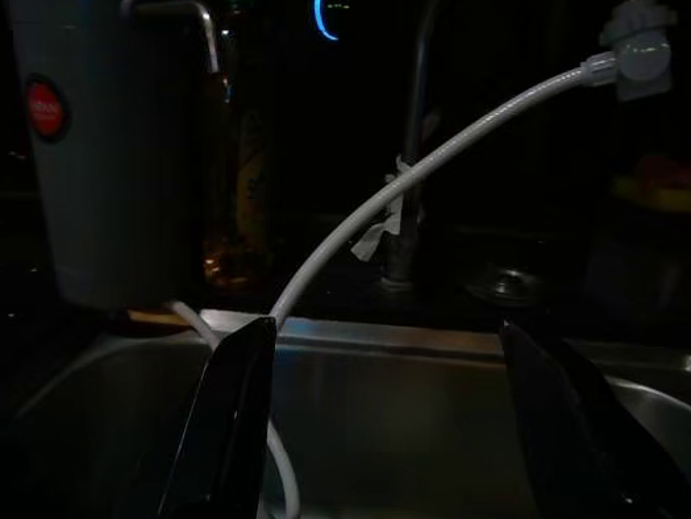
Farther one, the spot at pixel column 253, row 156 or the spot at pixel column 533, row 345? The spot at pixel column 253, row 156
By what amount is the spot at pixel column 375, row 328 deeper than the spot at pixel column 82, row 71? 94 mm
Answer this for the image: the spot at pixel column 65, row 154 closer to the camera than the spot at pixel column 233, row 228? Yes
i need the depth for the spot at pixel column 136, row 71 356 mm
